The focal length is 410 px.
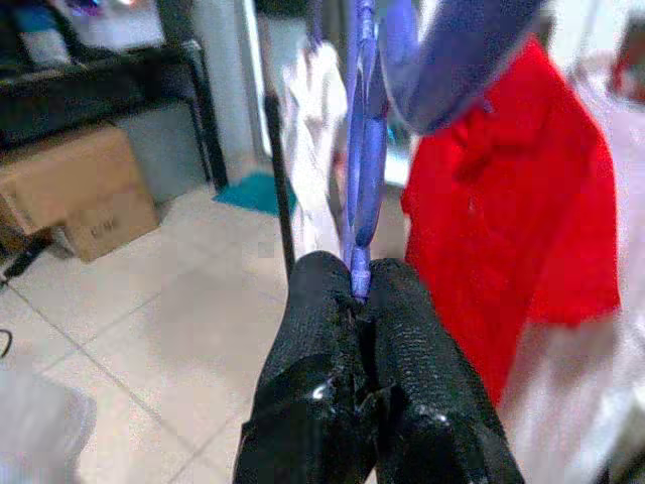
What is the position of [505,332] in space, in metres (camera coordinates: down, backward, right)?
(0.122, -0.518, 0.231)

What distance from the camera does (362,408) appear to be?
61mm

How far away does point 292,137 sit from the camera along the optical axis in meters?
0.765

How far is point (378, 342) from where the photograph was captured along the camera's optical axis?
0.069 metres

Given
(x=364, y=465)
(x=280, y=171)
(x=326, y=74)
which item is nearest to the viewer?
(x=364, y=465)

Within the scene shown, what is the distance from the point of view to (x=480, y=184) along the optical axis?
52.4 cm

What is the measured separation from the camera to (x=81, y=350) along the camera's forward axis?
46.68 inches

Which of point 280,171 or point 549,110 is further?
point 280,171

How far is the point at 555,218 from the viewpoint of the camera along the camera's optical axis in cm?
40.4

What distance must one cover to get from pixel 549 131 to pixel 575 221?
0.303 ft

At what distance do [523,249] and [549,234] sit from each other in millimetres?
45

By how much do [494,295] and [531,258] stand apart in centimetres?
9.2

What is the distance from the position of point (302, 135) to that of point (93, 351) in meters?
0.927

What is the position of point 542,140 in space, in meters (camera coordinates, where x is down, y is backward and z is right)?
(-0.098, -0.411, 0.222)

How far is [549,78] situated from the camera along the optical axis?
39.7 centimetres

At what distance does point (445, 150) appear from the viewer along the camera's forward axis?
59.0 centimetres

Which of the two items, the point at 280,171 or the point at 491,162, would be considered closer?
the point at 491,162
